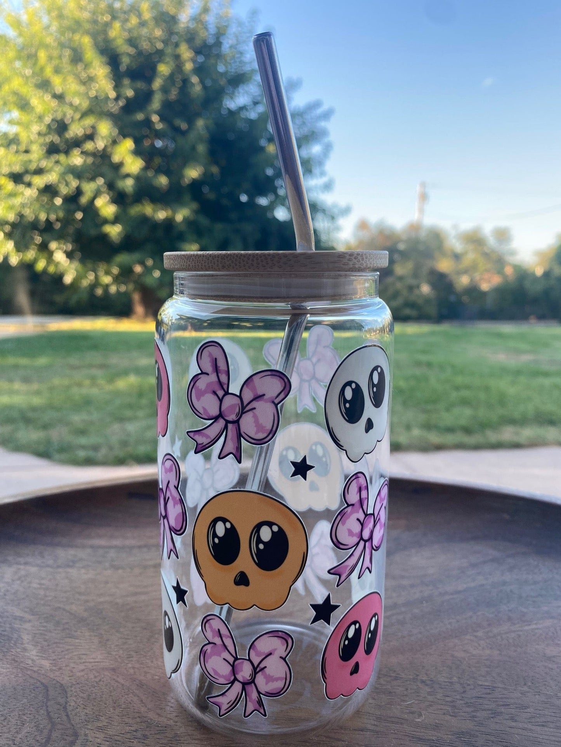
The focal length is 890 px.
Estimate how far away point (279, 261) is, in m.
0.256
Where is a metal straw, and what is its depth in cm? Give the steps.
Pixel: (303, 245)
Edges: (204, 701), (271, 37)
Size in pixels = sqrt((271 - 204)**2 + (701 - 37)**2) = 667 px
Physical size ~ 20.7 cm
Depth = focal length * physical size / size in pixels = 890 * 20.7 / 667 = 27.6 cm
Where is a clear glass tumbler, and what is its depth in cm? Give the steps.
Pixel: (275, 483)
Edges: (271, 730), (278, 255)
Size in pixels = sqrt((278 - 271)**2 + (730 - 255)**2) = 475 px
Physical size ~ 15.3 cm
Depth = focal length * physical size / size in pixels = 890 * 15.3 / 475 = 28.7 cm
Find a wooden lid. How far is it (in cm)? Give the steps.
Pixel: (275, 261)
Edges: (164, 261), (387, 261)
Size in pixels = 387 - 164 = 223 px
Physical size ~ 6.5 cm
Depth = focal length * physical size / size in pixels = 890 * 6.5 / 223 = 25.9 cm
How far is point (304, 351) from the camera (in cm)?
29.1
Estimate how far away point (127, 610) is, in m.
0.353
